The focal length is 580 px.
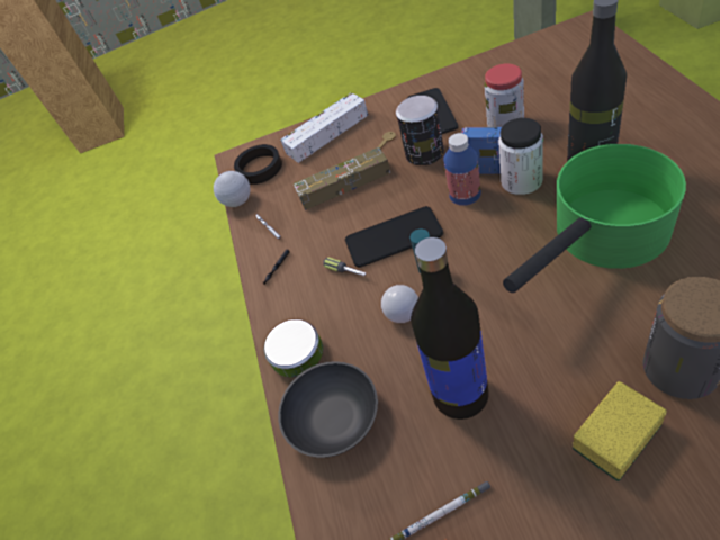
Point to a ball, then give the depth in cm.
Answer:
[398, 303], 84.6 cm

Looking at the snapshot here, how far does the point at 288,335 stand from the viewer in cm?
87.6

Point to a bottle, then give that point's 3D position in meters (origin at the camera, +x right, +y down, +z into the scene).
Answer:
(461, 171), at (0.166, -0.161, 0.953)

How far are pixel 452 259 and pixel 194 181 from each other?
82.34 inches

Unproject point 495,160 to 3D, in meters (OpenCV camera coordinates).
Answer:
(0.236, -0.191, 1.017)

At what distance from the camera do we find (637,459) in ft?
2.259

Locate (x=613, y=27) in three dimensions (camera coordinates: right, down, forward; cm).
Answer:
(34.2, -32.7, 78.7)

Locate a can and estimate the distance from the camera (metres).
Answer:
(421, 131), 1.033 metres

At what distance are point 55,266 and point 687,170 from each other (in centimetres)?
251.9

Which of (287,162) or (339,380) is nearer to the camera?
(339,380)

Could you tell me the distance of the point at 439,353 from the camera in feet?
2.122

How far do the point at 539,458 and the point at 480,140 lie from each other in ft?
1.735

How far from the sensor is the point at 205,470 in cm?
181.0

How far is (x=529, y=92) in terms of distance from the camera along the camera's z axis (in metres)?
1.166

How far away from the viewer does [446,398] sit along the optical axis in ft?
2.402

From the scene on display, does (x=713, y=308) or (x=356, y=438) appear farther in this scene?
(x=356, y=438)

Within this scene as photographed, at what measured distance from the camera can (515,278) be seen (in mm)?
739

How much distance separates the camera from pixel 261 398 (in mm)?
1928

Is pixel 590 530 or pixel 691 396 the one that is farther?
pixel 691 396

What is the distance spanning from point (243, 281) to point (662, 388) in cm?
65.9

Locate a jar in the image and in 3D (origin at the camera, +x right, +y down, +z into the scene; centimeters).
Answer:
(504, 95), at (25.4, -30.8, 102.8)
